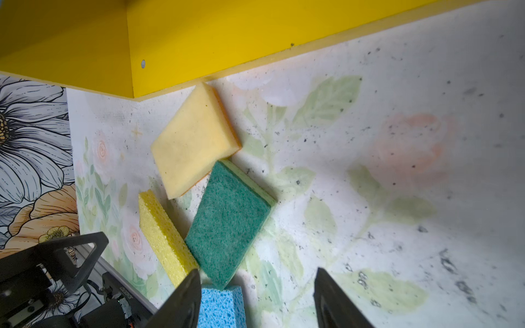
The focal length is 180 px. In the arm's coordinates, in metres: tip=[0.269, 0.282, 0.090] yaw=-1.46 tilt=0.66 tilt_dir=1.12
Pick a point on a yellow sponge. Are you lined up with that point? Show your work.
Yellow sponge: at (197, 139)
Going straight down, the gripper lands at: (304, 224)
Gap right in the image: about -0.108 m
Gap up in the image: about 0.069 m
Image right, in the arm's axes = (cos(yaw), sin(yaw)) = (cos(-1.46), sin(-1.46)) = (0.111, -0.994)
Image up, in the arm's axes = (-sin(yaw), cos(yaw)) = (0.994, 0.111)
Move = gap right * image right + gap up * image up = -0.108 * (0.111, -0.994) + 0.069 * (0.994, 0.111) = (0.057, 0.115) m
New position = tip + move = (0.269, 0.282) + (0.057, 0.115) = (0.326, 0.397) m
Distance to move = sqrt(0.057^2 + 0.115^2) = 0.128 m
Lined up (within 0.02 m)? 0.128 >= 0.02, so no
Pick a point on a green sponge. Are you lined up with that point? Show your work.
Green sponge: at (236, 205)
Going straight down, the gripper lands at: (304, 224)
Gap right in the image: about -0.060 m
Gap up in the image: about 0.012 m
Image right, in the arm's axes = (cos(yaw), sin(yaw)) = (cos(-1.46), sin(-1.46)) = (0.111, -0.994)
Image up, in the arm's axes = (-sin(yaw), cos(yaw)) = (0.994, 0.111)
Move = gap right * image right + gap up * image up = -0.060 * (0.111, -0.994) + 0.012 * (0.994, 0.111) = (0.005, 0.061) m
New position = tip + move = (0.269, 0.282) + (0.005, 0.061) = (0.274, 0.343) m
Distance to move = sqrt(0.005^2 + 0.061^2) = 0.061 m
Lined up (within 0.02 m)? 0.061 >= 0.02, so no
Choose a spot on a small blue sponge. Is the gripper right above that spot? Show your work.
Small blue sponge: at (221, 312)
Going straight down, the gripper lands at: (304, 224)
Gap right in the image: about -0.080 m
Gap up in the image: about -0.102 m
Image right, in the arm's axes = (cos(yaw), sin(yaw)) = (cos(-1.46), sin(-1.46)) = (0.111, -0.994)
Image up, in the arm's axes = (-sin(yaw), cos(yaw)) = (0.994, 0.111)
Move = gap right * image right + gap up * image up = -0.080 * (0.111, -0.994) + (-0.102) * (0.994, 0.111) = (-0.110, 0.068) m
New position = tip + move = (0.269, 0.282) + (-0.110, 0.068) = (0.159, 0.350) m
Distance to move = sqrt((-0.110)^2 + 0.068^2) = 0.129 m
Lined up (within 0.02 m)? 0.129 >= 0.02, so no
